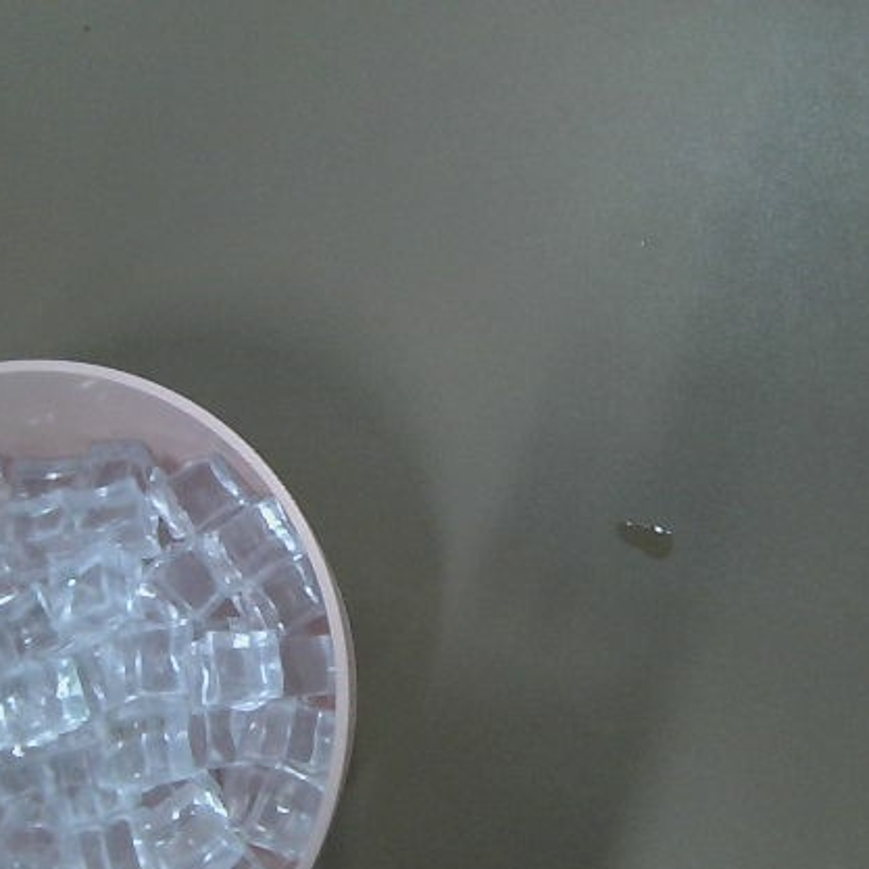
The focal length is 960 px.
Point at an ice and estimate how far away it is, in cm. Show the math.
Location: (240, 661)
Edges: (199, 667), (280, 667)
Apparent size = 280 − 199 = 81 px
True size ≈ 2.5 cm
Distance from the camera = focal length × true size ÷ apparent size = 960 × 2.5 ÷ 81 = 29.6 cm
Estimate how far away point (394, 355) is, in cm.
37.7
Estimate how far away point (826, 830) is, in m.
0.333
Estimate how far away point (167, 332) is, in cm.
38.7
